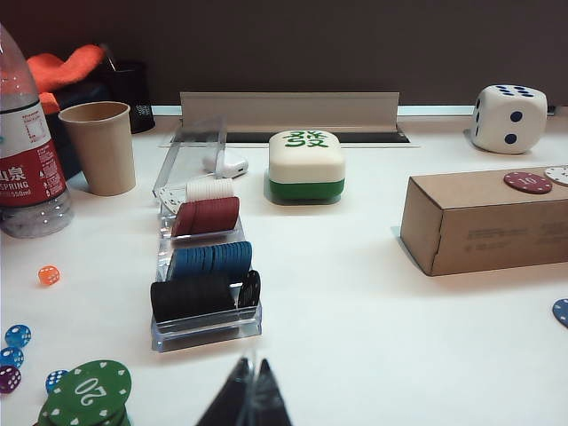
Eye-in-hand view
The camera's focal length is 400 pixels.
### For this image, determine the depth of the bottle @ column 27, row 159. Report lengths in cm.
It's about 37 cm away.

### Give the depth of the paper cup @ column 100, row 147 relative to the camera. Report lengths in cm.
Estimated at 44 cm.

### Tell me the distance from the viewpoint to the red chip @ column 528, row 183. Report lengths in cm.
35 cm or so.

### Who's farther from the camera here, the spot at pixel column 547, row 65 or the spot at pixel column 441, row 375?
My answer is the spot at pixel column 547, row 65.

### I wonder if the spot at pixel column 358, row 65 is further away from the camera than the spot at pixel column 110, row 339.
Yes.

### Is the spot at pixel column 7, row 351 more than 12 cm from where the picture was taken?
Yes.

